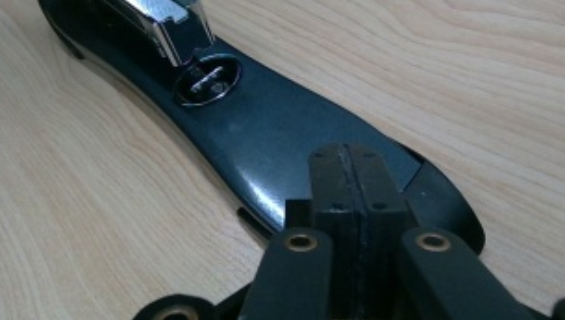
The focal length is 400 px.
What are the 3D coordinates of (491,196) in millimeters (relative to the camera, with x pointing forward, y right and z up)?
(121, 65, -12)

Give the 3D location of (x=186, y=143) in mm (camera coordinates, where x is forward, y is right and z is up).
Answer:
(148, -35, 6)

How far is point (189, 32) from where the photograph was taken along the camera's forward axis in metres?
0.135

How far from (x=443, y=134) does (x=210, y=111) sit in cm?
8.3

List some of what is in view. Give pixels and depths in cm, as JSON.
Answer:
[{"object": "metal staple channel", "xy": [162, 8], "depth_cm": 13.5}, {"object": "round anvil", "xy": [208, 84], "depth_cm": 15.0}]

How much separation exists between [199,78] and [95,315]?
8.5cm

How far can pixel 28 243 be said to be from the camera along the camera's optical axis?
0.480 ft

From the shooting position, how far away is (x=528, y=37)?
0.513 feet

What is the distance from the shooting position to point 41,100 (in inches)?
7.54

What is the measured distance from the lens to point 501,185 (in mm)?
123

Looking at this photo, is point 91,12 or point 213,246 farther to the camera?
point 91,12

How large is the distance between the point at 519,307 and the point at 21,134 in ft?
0.642

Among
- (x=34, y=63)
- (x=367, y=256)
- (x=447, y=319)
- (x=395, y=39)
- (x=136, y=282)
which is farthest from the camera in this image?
(x=34, y=63)

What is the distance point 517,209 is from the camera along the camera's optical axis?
11.7 centimetres

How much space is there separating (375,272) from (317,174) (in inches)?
0.96

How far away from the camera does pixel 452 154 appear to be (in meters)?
0.133

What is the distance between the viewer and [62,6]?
194 millimetres

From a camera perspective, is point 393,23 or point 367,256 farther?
point 393,23
